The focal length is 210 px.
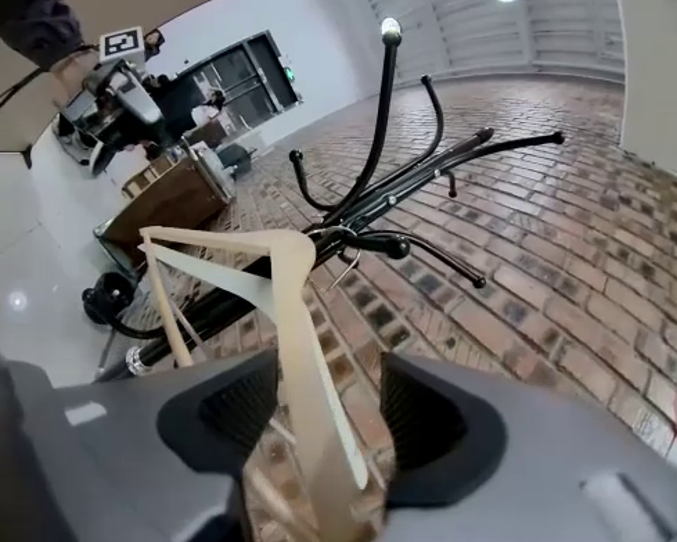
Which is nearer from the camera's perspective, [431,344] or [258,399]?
[258,399]

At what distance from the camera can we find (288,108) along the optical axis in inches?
151.40

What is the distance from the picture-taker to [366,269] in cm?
52.9

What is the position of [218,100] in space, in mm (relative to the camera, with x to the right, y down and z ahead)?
(-2382, -3350, 3010)

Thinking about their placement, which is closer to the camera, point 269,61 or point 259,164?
point 259,164

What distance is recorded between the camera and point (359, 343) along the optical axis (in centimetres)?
40.5

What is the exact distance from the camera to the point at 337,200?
0.855m

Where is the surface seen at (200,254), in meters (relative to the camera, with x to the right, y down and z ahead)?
(-0.810, -0.085, 1.086)

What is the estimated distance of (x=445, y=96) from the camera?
66.09 inches

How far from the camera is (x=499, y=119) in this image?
854 mm

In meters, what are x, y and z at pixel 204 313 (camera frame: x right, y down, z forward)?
(-0.182, 0.062, 0.256)

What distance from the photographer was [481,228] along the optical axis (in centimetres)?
46.7

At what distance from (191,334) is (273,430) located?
24.4cm

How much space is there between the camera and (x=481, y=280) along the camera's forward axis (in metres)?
0.300

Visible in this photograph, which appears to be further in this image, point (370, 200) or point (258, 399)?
point (370, 200)

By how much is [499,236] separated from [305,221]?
2.216ft

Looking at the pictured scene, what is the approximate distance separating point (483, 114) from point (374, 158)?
1.430 metres

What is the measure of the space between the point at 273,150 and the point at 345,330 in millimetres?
3380

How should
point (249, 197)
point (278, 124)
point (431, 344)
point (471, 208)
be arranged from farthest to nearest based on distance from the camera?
point (278, 124), point (249, 197), point (471, 208), point (431, 344)

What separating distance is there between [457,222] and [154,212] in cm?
157.4

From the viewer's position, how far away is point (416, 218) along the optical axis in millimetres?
587

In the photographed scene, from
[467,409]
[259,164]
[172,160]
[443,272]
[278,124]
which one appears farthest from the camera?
[278,124]

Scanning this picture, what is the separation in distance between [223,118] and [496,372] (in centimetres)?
543.5
